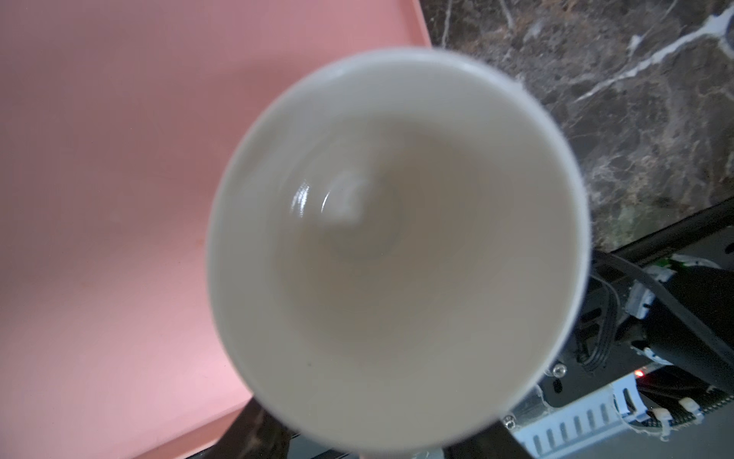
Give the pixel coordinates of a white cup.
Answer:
[397, 246]

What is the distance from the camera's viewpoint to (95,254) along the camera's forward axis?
0.142 meters

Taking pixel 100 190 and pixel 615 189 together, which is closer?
pixel 100 190

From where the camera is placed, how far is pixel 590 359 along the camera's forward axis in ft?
0.562

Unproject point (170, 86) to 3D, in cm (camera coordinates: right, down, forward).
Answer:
(-10.0, -7.0, 13.3)

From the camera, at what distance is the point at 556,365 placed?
172mm

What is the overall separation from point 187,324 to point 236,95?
12.6cm

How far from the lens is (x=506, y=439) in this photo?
0.061 metres

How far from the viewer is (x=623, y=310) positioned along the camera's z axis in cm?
17.3

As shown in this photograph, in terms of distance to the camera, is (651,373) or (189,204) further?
(651,373)

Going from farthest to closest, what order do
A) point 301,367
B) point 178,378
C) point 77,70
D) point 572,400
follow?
point 572,400 > point 178,378 > point 77,70 > point 301,367

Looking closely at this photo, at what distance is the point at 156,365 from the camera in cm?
15.5

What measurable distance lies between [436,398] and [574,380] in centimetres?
18.6

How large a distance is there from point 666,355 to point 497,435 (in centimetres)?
19.2

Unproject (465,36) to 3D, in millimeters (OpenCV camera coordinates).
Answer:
(59, -103, 147)

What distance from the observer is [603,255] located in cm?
16.7

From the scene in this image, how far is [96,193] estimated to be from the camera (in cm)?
13.7

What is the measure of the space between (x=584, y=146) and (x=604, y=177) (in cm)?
2.5
